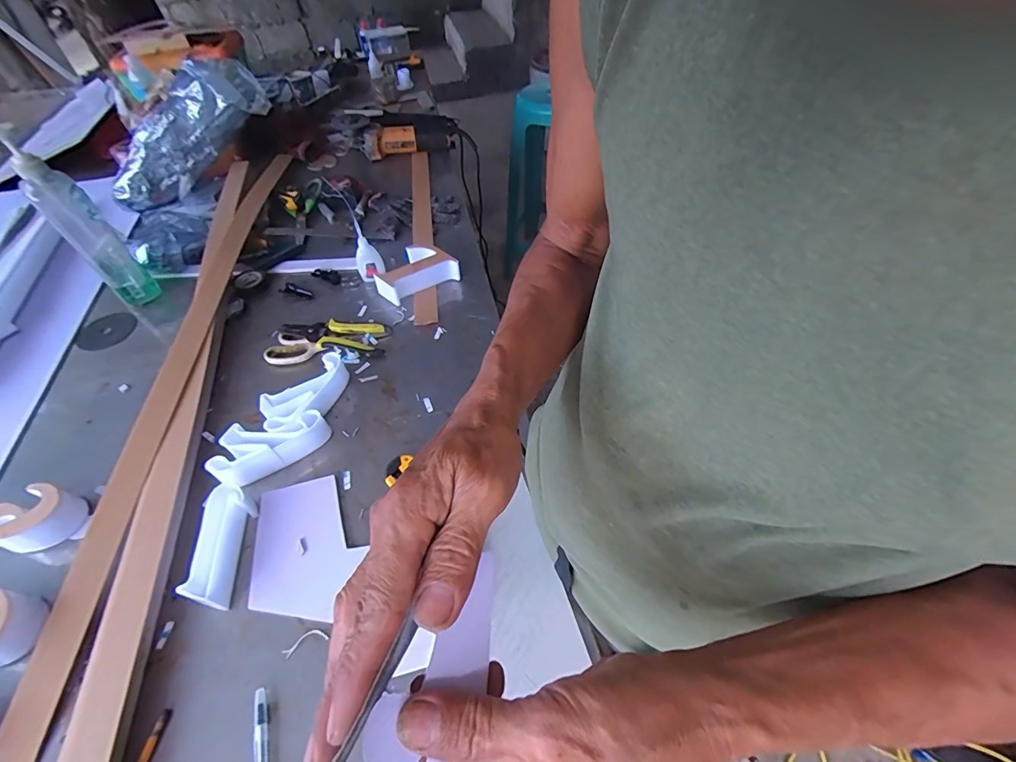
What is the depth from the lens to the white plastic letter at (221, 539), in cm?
49.1
